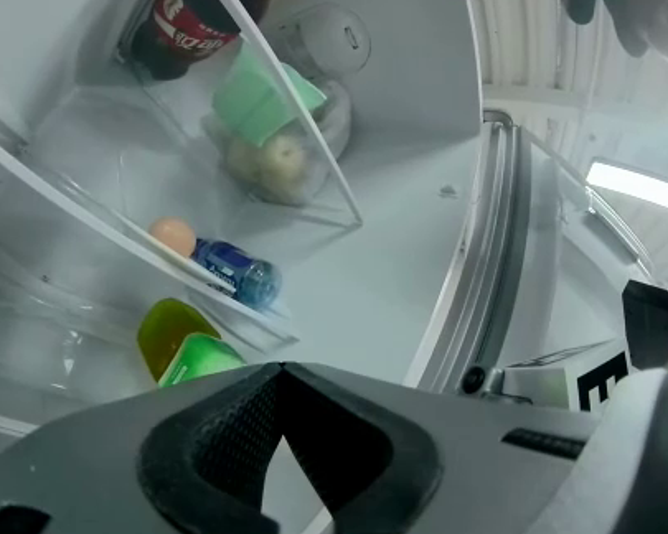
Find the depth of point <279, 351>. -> 34.9 centimeters
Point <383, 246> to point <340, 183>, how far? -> 11.0 centimeters
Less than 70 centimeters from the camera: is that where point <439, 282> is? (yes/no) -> Yes
